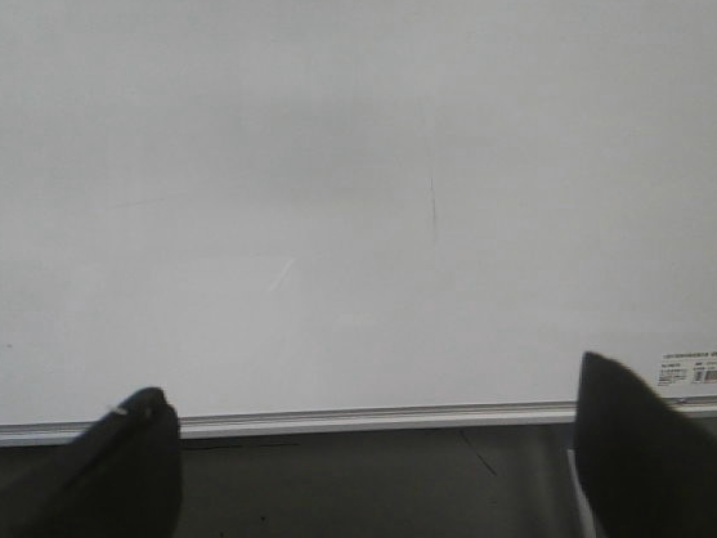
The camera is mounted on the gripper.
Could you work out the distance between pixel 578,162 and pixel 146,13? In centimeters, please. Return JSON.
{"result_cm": 23.6}
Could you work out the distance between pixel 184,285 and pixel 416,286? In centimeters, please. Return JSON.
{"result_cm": 13.9}
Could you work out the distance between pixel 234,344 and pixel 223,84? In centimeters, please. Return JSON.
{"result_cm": 16.3}
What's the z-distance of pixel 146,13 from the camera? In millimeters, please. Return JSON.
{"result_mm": 307}
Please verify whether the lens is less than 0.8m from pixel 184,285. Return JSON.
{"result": true}
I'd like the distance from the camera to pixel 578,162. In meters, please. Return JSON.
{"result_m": 0.347}
